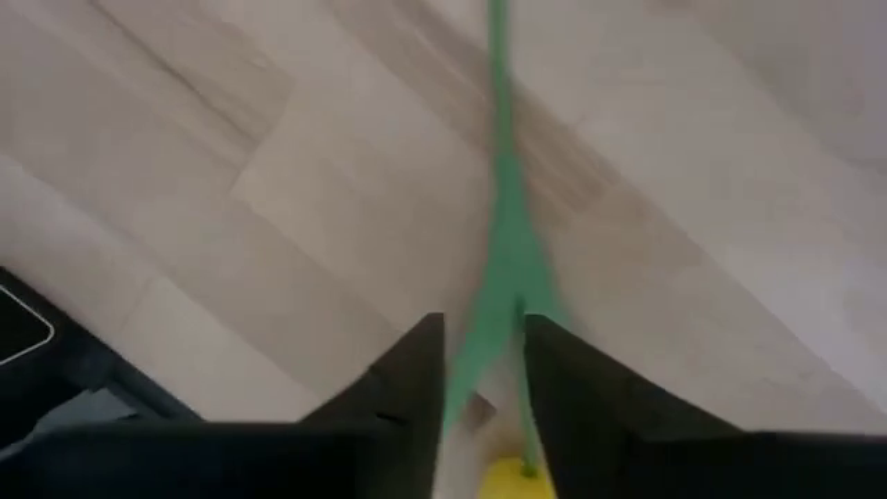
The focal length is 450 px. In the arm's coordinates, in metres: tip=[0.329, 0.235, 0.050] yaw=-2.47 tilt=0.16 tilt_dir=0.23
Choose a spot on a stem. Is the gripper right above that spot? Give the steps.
Stem: at (502, 264)
Spot straight below the gripper: (496, 261)
Offset right in the picture ≈ 0.002 m
Offset up in the picture ≈ 0.000 m
Picture right, in the arm's axes = (cos(yaw), sin(yaw)) = (cos(-2.47), sin(-2.47)) = (-0.783, -0.622)
Picture up, in the arm's axes = (-sin(yaw), cos(yaw)) = (0.622, -0.783)
Move = offset right × picture right + offset up × picture up = 0.002 × (-0.783, -0.622) + 0.000 × (0.622, -0.783) = (-0.002, -0.001) m
Goal = tip + move = (0.329, 0.235) + (-0.002, -0.001) = (0.327, 0.234) m
Distance to move = √((-0.002)² + (-0.001)²) = 0.002 m
Lined up (within 0.02 m)? 0.002 < 0.02, so yes
